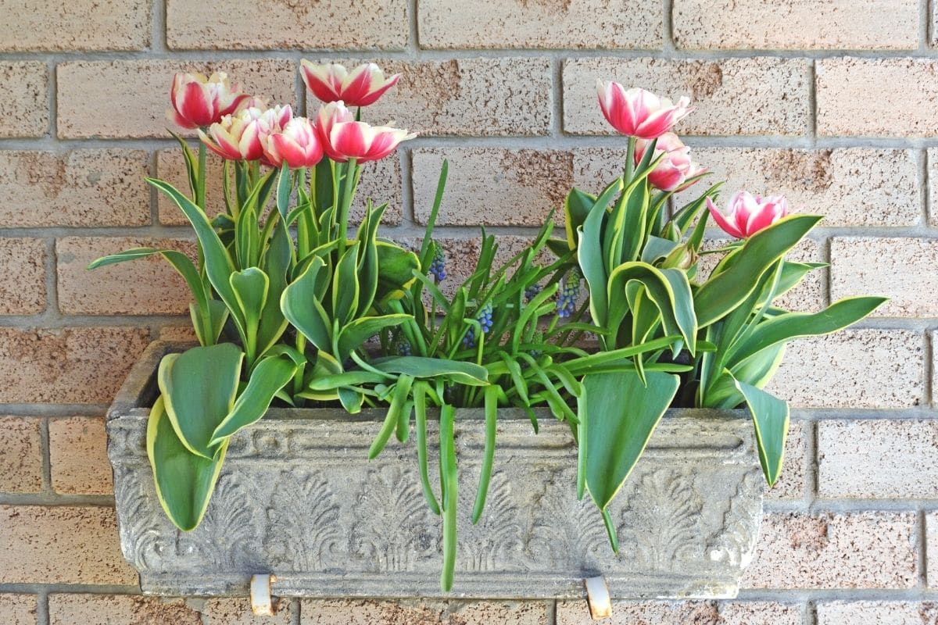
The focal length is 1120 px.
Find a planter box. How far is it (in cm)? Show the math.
Position in the image: (393, 530)
Edges: (116, 501), (759, 516)
Apparent size = sqrt((759 - 116)^2 + (516 - 501)^2) = 643 px
Physical size ≈ 54.1 cm
Depth = focal length * physical size / apparent size = 1120 * 54.1 / 643 = 94.2 cm
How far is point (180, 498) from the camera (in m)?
0.908
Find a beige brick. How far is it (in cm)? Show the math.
Position in the image: (707, 90)
Edges: (564, 88), (808, 99)
Apparent size = sqrt((808 - 564)^2 + (99 - 88)^2) = 244 px
Physical size ≈ 24.7 cm
Depth = focal length * physical size / apparent size = 1120 * 24.7 / 244 = 113.4 cm
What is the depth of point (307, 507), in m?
0.947
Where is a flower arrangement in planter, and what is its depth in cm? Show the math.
Position in the image: (468, 337)
Edges: (97, 263), (868, 314)
Apparent size = sqrt((868 - 97)^2 + (314 - 263)^2) = 773 px
Physical size ≈ 65.1 cm
Depth = focal length * physical size / apparent size = 1120 * 65.1 / 773 = 94.3 cm
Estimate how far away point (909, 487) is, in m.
1.153
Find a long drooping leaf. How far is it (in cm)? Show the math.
Position in the image: (620, 427)
Edges: (610, 540), (637, 375)
Apparent size = sqrt((637 - 610)^2 + (540 - 375)^2) = 167 px
Physical size ≈ 13.4 cm
Depth = focal length * physical size / apparent size = 1120 * 13.4 / 167 = 89.9 cm
